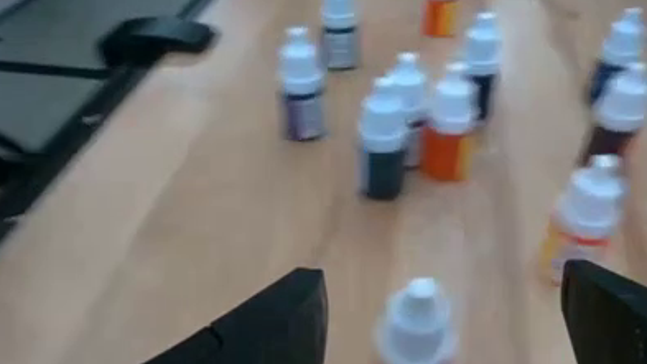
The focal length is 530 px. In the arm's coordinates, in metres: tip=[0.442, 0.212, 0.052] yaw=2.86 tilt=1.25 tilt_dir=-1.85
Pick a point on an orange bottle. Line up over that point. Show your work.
Orange bottle: at (410, 351)
Where the gripper would land: (442, 350)
Gap right in the picture: about -0.007 m
Gap up in the picture: about 0.000 m
Picture right, in the arm's axes = (cos(yaw), sin(yaw)) = (cos(2.86), sin(2.86)) = (-0.961, 0.278)
Picture up, in the arm's axes = (-sin(yaw), cos(yaw)) = (-0.278, -0.961)
Move = gap right * picture right + gap up * picture up = -0.007 * (-0.961, 0.278) + 0.000 * (-0.278, -0.961) = (0.007, -0.002) m
New position = tip + move = (0.442, 0.212) + (0.007, -0.002) = (0.449, 0.210) m
Length of the move = sqrt(0.007^2 + (-0.002)^2) = 0.007 m
Lined up before the move (within 0.02 m)? 0.007 < 0.02, so yes
